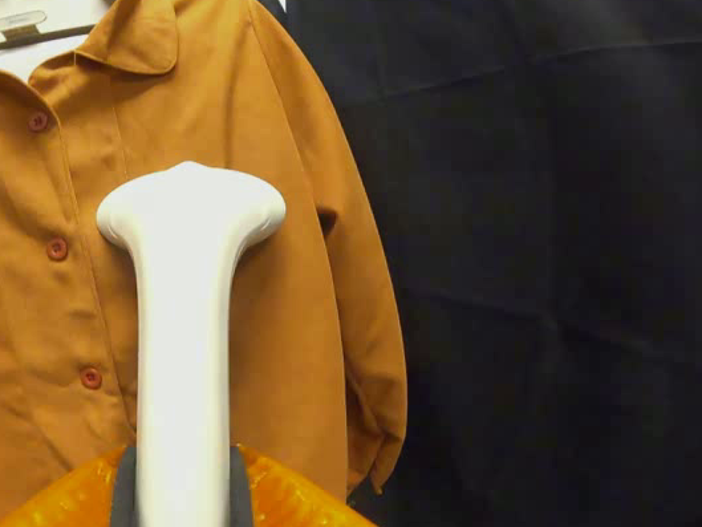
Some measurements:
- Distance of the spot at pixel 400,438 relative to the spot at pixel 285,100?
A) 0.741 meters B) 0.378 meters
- B)
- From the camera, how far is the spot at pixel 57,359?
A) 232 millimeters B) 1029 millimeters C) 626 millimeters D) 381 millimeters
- A)
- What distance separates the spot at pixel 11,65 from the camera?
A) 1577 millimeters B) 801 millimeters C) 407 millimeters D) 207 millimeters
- D)
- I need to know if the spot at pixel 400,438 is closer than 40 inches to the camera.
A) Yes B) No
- A)
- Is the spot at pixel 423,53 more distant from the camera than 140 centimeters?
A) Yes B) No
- B)
